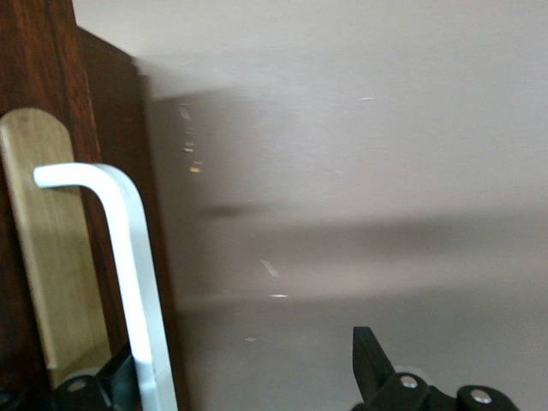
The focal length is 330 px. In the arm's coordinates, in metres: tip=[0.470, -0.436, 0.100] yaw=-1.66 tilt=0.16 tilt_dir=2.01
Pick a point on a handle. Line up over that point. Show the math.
Handle: pixel (128, 265)
Where the gripper would land: (281, 265)
Error right in the picture ≈ -0.037 m
Error up in the picture ≈ 0.050 m
Picture right, in the arm's axes = (cos(yaw), sin(yaw)) = (cos(-1.66), sin(-1.66)) = (-0.089, -0.996)
Picture up, in the arm's axes = (-sin(yaw), cos(yaw)) = (0.996, -0.089)
Move = error right * picture right + error up * picture up = -0.037 * (-0.089, -0.996) + 0.050 * (0.996, -0.089) = (0.053, 0.032) m
Goal = tip + move = (0.470, -0.436) + (0.053, 0.032) = (0.523, -0.404) m
Distance to move = sqrt(0.053^2 + 0.032^2) = 0.062 m
Lined up before the move (within 0.02 m)? 0.062 >= 0.02, so no
